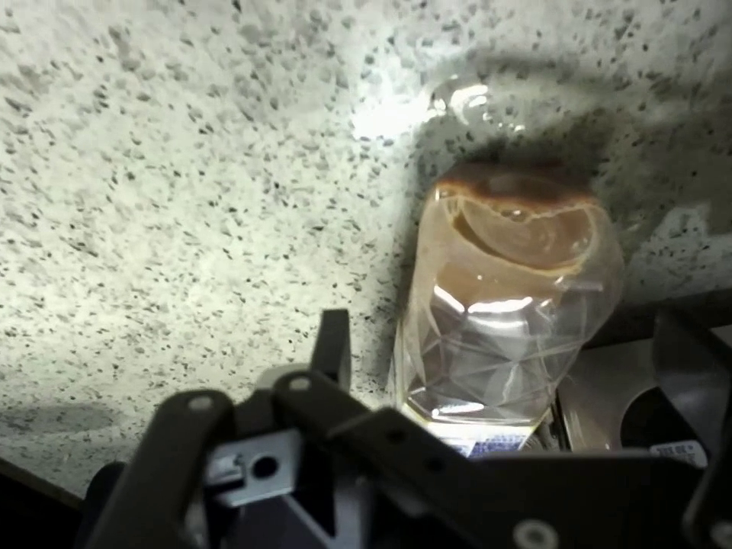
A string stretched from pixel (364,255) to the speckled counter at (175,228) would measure 71 millimetres.
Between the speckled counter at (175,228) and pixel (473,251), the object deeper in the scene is the speckled counter at (175,228).
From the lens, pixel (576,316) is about 161 millimetres away.
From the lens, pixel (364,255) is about 222 millimetres away.
